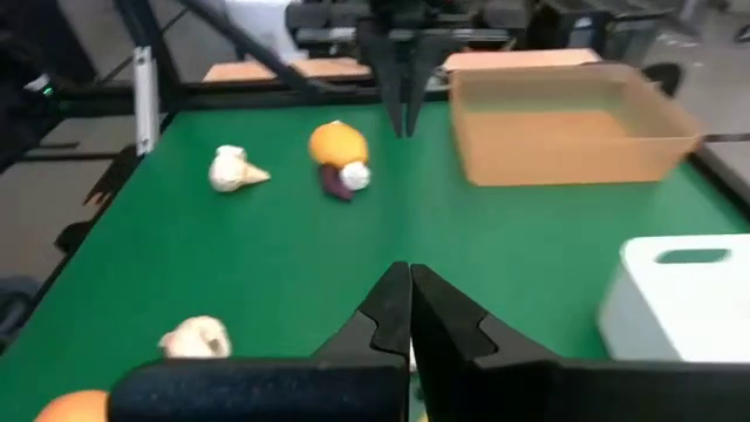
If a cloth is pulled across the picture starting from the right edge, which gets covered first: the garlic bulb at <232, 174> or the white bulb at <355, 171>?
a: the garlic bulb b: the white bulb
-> b
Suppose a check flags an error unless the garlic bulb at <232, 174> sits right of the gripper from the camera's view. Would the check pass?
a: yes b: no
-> b
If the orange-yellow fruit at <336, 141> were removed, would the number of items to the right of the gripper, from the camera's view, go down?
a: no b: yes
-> a
